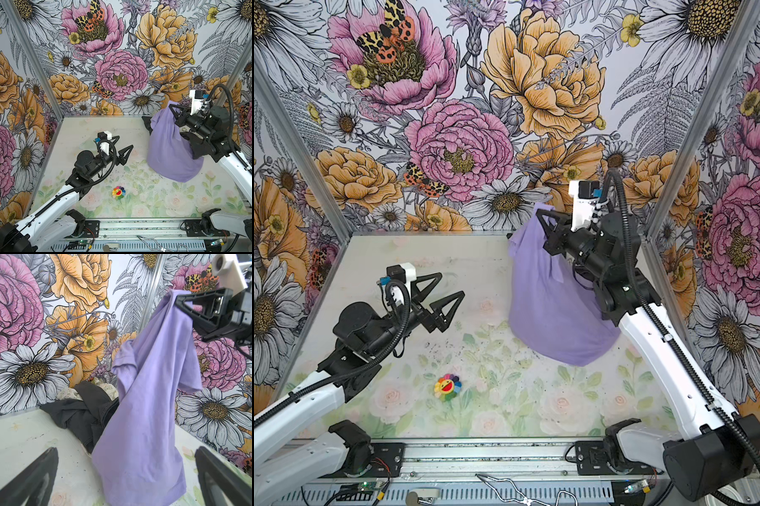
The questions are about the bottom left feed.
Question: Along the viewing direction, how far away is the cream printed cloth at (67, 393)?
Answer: ~0.563 m

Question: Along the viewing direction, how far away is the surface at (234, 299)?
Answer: ~0.216 m

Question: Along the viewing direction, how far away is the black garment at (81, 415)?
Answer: ~0.493 m

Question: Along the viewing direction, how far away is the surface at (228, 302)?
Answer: ~0.225 m

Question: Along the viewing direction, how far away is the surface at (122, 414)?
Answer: ~0.256 m

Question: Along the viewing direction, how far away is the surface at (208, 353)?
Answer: ~0.660 m

